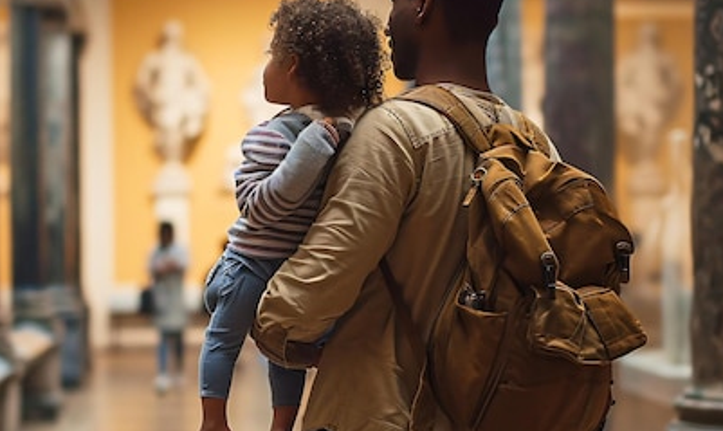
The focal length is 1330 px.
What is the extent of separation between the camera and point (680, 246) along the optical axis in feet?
24.5

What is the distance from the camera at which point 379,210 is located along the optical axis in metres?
2.12

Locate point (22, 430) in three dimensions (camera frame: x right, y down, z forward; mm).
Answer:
(-2898, 1835, 11203)

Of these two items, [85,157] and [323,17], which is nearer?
[323,17]

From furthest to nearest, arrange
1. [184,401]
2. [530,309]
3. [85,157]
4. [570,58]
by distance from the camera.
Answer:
[85,157] > [184,401] > [570,58] > [530,309]

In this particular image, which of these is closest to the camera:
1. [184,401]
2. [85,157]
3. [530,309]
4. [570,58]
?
[530,309]

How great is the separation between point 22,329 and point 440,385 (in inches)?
419

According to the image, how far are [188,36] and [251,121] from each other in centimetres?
163

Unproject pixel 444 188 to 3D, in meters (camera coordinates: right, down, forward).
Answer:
(0.14, -0.04, 2.19)

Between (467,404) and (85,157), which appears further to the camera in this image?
(85,157)

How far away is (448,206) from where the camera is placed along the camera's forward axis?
219cm

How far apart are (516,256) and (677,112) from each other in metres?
5.49

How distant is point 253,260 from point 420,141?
35 centimetres

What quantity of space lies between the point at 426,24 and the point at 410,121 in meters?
0.20

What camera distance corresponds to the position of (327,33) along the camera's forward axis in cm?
226

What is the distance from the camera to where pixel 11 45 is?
13.0 metres

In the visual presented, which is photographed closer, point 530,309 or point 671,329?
point 530,309

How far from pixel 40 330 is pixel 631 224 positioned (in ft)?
21.6

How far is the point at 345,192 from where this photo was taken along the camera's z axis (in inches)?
83.8

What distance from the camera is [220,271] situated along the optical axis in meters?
2.28

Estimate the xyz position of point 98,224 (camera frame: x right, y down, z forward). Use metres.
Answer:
(-3.96, 0.13, 19.85)

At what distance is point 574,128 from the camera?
6848mm

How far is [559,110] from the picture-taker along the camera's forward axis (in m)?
6.90
